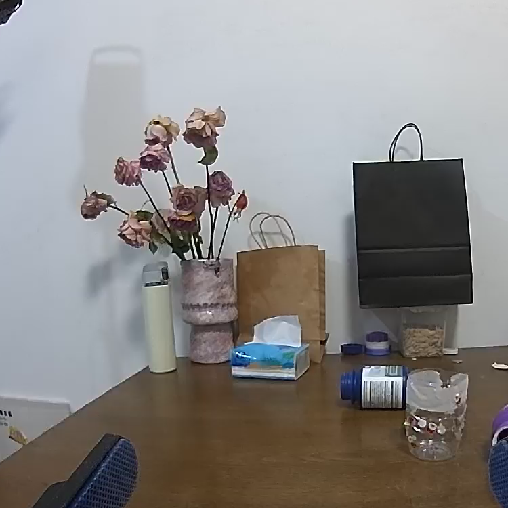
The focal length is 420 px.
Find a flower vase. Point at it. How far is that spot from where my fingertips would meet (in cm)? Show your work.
Where the fingertips would meet: pixel (310, 426), depth ≈ 13.1 cm
Flower vase: pixel (210, 311), depth ≈ 92.5 cm
Forward = object depth − fingertip depth = 92.5 − 13.1 = 79.4 cm
Right of the fingertips ≈ -22.5 cm
Down from the fingertips ≈ -4.7 cm
Straight-line distance = √(forward² + right² + down²) = √(79.4² + (-22.5)² + (-4.7)²) = 82.7 cm
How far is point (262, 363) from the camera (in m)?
0.801
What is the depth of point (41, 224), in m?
1.030
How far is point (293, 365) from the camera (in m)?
0.788
